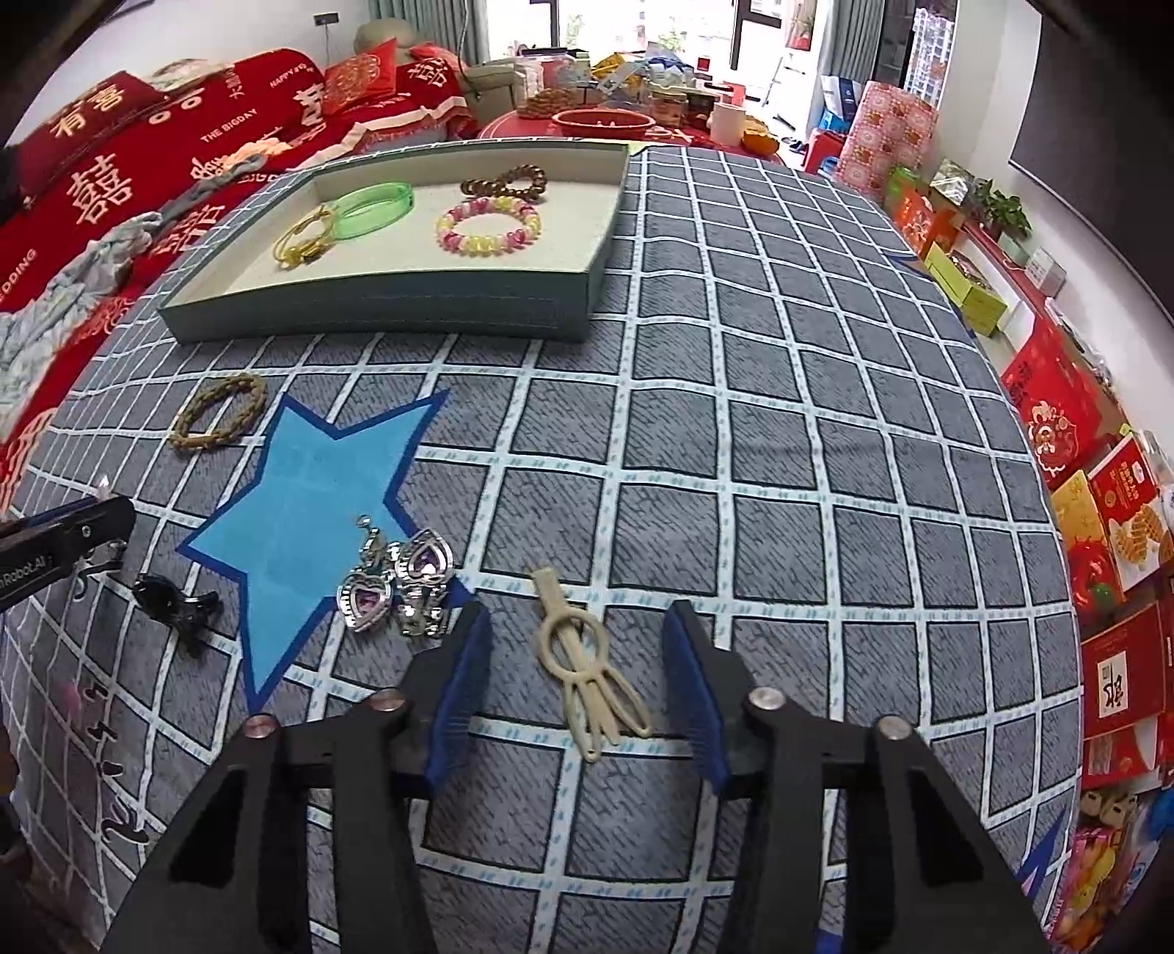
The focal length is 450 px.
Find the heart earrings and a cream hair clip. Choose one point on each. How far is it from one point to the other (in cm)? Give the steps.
Heart earrings: at (397, 588), depth ≈ 13.2 cm
Cream hair clip: at (588, 665), depth ≈ 12.0 cm
Difference in the image plane ≈ 6.2 cm
Depth difference = 13.2 − 12.0 = 1.2 cm
Total distance = √(difference in the image plane² + depth difference²) = √(6.2² + 1.2²) = 6.3 cm
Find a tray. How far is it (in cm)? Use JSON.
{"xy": [382, 312], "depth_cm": 18.2}
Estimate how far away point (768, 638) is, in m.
0.124
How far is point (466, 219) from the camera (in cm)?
24.9
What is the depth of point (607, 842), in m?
0.095
